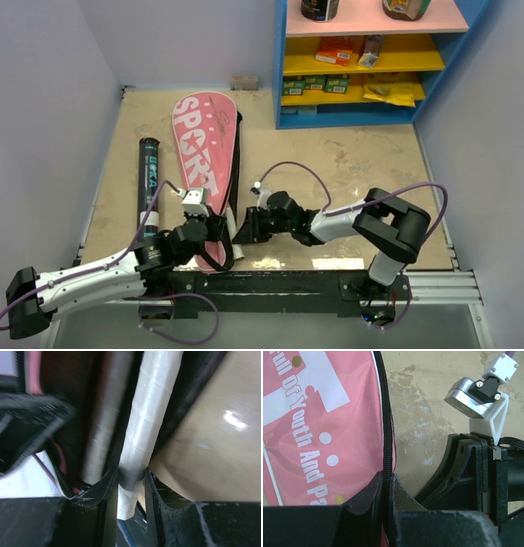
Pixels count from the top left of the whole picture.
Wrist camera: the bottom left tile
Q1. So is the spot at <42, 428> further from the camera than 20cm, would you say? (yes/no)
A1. No

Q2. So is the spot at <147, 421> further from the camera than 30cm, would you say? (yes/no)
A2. No

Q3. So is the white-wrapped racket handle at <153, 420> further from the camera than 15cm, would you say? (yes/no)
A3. No

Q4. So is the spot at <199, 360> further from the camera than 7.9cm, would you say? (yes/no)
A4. Yes

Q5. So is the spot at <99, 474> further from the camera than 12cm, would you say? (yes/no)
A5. Yes

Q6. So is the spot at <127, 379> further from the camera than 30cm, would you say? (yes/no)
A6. No

